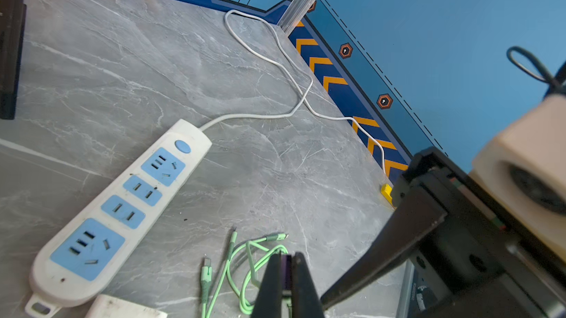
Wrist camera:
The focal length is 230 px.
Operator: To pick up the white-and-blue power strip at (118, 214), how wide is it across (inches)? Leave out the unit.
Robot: 2
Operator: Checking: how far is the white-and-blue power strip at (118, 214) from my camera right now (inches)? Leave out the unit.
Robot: 8
